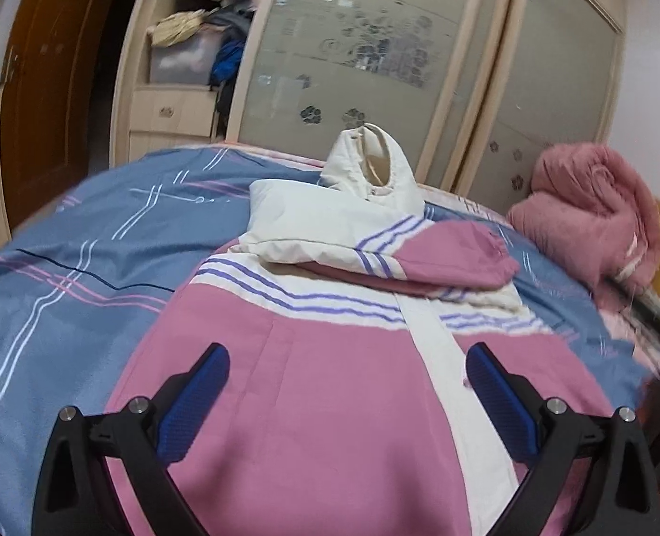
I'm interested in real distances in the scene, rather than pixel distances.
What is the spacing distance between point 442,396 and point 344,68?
109.1 centimetres

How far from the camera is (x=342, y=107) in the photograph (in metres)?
0.988

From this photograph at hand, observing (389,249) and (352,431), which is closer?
(352,431)

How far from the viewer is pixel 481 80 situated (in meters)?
0.924

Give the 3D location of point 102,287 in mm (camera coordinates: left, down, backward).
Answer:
(254, 24, -251)

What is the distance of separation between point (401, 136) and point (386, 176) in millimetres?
547

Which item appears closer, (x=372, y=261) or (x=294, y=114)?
(x=372, y=261)

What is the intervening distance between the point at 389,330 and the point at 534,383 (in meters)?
0.190

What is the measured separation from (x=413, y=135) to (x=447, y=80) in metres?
0.284

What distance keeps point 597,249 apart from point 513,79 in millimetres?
823

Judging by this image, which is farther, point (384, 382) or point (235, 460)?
point (384, 382)

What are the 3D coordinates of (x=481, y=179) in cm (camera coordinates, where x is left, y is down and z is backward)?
(-68.1, -40.1, -114.8)

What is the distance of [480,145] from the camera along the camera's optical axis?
1061 millimetres

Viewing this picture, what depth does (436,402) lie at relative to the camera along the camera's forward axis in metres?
0.231

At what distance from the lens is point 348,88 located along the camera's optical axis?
3.112 feet

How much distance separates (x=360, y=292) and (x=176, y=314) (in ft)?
0.721

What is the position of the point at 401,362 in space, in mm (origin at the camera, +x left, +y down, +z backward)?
(-69, 93, -269)

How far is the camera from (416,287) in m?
0.383

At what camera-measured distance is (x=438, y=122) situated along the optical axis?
1.009 metres

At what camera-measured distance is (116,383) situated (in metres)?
0.155

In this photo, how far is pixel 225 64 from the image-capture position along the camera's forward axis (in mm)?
871

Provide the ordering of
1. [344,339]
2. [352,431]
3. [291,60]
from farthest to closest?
[291,60], [344,339], [352,431]

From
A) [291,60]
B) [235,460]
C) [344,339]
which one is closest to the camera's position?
[235,460]
